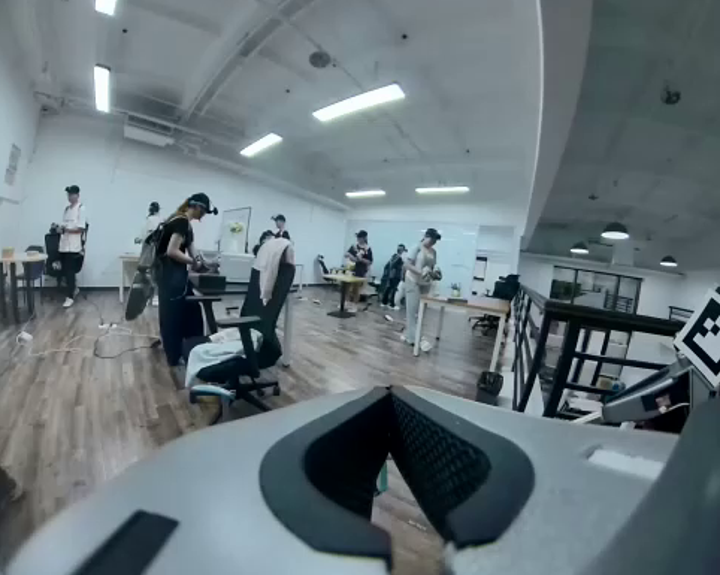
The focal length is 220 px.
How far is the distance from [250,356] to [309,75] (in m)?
3.715

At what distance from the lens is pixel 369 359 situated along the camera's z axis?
248.0cm

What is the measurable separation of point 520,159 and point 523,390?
4.891 m

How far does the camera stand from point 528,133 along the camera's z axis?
2811 mm

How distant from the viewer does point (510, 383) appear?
5.913 feet

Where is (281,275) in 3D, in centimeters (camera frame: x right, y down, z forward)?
(-50.3, -7.3, 142.8)

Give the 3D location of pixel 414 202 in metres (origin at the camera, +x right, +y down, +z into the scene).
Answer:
(1.480, -2.365, 5.847)

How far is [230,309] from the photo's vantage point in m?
3.537

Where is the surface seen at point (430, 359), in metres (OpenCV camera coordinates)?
(0.844, 0.882, 2.594)

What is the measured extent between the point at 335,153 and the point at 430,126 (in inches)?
102.37

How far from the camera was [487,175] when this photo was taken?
4623 millimetres

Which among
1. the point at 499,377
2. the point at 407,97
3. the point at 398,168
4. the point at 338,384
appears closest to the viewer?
the point at 499,377

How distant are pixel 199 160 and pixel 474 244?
667.2 cm

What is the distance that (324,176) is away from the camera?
6.283 metres

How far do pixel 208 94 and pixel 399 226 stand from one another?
524.4 cm

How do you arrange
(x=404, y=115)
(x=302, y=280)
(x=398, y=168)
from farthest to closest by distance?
(x=302, y=280) → (x=398, y=168) → (x=404, y=115)

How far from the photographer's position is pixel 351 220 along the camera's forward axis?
23.066 ft

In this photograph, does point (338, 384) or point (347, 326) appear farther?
point (347, 326)

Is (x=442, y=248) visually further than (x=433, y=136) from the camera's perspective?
Yes

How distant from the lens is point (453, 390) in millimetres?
1893

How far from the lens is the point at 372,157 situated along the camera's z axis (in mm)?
5149

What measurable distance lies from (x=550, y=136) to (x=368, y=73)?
266.6cm

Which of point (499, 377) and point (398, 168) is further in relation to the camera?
point (398, 168)
